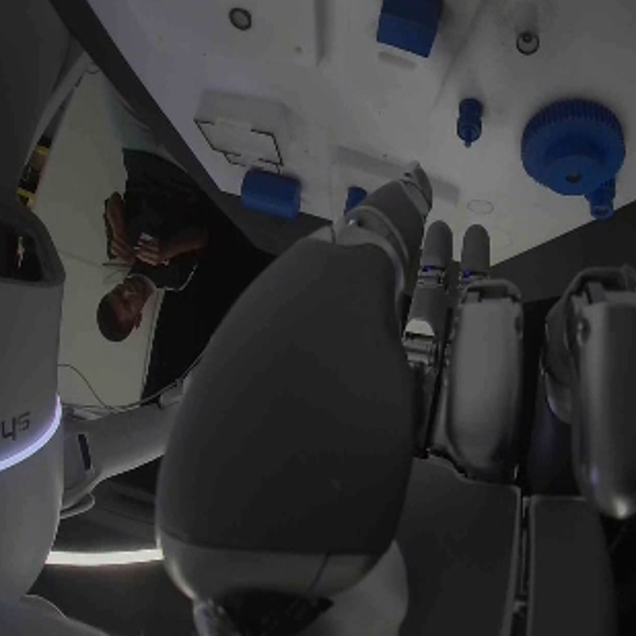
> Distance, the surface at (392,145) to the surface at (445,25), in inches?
3.9 inches
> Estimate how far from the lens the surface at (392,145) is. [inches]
7.0 inches
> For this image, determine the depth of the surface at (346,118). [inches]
6.6 inches
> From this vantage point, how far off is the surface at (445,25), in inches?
3.1 inches
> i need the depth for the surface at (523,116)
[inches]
4.2 inches
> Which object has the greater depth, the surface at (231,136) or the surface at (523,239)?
The surface at (523,239)
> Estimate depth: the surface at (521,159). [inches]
4.8 inches
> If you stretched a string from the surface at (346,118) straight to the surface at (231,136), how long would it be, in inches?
3.6 inches
